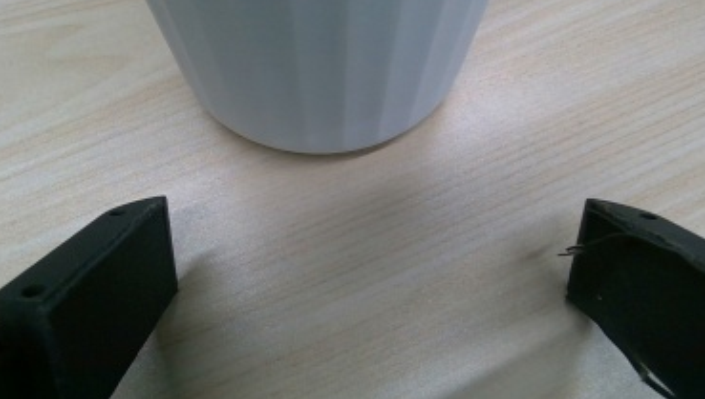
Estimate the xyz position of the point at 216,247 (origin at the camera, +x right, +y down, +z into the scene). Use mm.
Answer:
(-35, 12, 106)

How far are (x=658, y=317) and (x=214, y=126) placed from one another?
0.366 feet

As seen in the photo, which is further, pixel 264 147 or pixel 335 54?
pixel 264 147

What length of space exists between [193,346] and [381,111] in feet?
0.234

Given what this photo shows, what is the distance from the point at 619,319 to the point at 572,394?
0.096 ft

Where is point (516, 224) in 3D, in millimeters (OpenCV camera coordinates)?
(43, 6, 111)

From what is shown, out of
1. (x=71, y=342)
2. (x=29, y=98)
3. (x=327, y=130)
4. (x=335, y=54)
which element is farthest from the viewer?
(x=29, y=98)

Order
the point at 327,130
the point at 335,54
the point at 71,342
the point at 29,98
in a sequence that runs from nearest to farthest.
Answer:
the point at 71,342 → the point at 335,54 → the point at 327,130 → the point at 29,98

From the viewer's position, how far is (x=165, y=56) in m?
0.131

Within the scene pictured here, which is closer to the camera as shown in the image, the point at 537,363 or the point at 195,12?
the point at 195,12

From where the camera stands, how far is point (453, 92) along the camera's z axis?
12.8cm

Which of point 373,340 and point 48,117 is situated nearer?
point 373,340

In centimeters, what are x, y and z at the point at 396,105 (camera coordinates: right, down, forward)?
(1.1, -2.3, 10.2)

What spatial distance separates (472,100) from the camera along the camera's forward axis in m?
0.127

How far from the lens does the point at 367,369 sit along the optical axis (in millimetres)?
95

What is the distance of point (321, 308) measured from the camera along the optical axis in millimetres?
100

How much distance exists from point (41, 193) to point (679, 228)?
0.146m

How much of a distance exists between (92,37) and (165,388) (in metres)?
0.115

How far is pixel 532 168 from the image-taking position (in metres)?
0.118

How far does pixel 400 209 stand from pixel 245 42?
0.058 meters

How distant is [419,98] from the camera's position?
105 mm

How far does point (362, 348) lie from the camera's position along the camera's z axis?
9.7 cm

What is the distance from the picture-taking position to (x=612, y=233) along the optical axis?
7.4 cm
